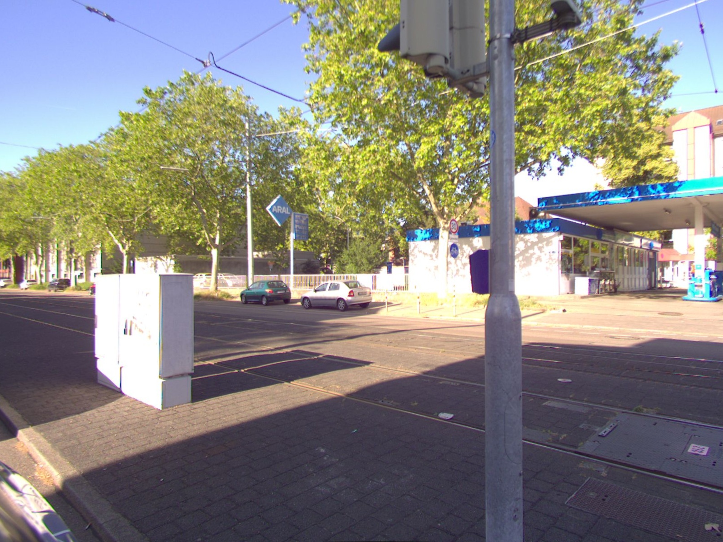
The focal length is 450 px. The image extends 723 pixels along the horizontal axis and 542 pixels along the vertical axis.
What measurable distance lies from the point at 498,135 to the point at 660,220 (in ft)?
100.0

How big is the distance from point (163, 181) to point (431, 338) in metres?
25.2

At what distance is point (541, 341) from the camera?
9.36m

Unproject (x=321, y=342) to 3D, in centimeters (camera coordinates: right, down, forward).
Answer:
(-82, 144, 937)

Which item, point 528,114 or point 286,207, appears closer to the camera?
point 528,114

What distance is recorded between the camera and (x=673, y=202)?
20.5 m

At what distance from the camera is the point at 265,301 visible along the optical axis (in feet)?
85.2

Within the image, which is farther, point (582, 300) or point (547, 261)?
point (547, 261)

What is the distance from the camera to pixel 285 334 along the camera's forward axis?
11224mm

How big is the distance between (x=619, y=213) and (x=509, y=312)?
1108 centimetres

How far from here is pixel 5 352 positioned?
30.1ft

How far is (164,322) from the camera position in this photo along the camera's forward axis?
4.77 meters

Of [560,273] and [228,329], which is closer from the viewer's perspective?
[228,329]

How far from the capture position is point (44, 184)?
49.7 meters

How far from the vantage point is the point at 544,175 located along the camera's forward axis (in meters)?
19.9

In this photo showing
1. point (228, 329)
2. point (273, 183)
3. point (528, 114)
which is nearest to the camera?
point (528, 114)

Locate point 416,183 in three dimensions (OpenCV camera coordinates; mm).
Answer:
(2952, -4533, 23948)

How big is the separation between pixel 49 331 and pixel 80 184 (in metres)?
31.1

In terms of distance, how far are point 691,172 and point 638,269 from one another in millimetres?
22024

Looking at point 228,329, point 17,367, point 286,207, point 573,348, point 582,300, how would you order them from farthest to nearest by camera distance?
point 286,207 → point 582,300 → point 228,329 → point 573,348 → point 17,367

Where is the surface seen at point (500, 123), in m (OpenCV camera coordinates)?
(0.57, -0.59, 1.82)

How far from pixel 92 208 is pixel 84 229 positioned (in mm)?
4346

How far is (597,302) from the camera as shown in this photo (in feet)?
63.6
